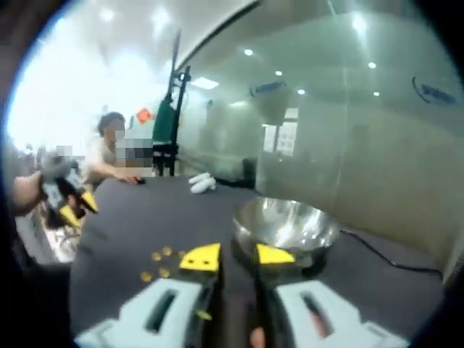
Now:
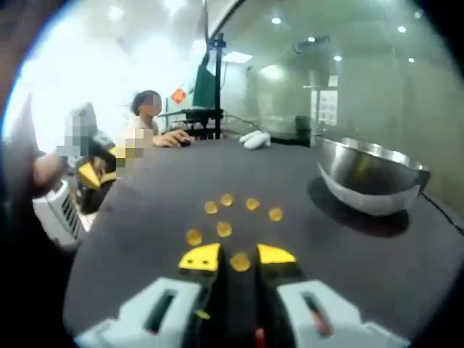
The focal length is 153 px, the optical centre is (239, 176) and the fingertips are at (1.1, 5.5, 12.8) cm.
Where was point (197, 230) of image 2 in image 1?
[148, 272]
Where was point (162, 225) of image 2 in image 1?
[124, 267]
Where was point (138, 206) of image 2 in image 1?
[106, 248]
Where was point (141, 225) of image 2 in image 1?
[111, 265]
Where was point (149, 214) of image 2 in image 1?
[115, 257]
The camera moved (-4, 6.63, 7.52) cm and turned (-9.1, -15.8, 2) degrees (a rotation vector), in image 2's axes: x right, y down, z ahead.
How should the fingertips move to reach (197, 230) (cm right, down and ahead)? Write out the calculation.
In image 1: (148, 272)
Lens distortion: too large to triangulate
Estimated depth: about 14.8 cm
Right of the camera: about -4.3 cm
Down from the camera: about 5.7 cm
From the fingertips = (right, down, depth) - fingertips = (-4.3, 5.7, 14.8) - (1.1, 5.5, 12.8) = (-5.4, 0.2, 2.0) cm
Is that point where the fingertips would close? no
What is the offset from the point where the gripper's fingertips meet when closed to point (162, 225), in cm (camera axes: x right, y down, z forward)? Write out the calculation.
In image 1: (124, 267)
Lens distortion: too large to triangulate
Estimated depth: about 14.9 cm
Right of the camera: about -8.7 cm
Down from the camera: about 5.6 cm
From the fingertips = (right, down, depth) - fingertips = (-8.7, 5.6, 14.9) - (1.1, 5.5, 12.8) = (-9.8, 0.1, 2.1) cm
Is that point where the fingertips would close? no
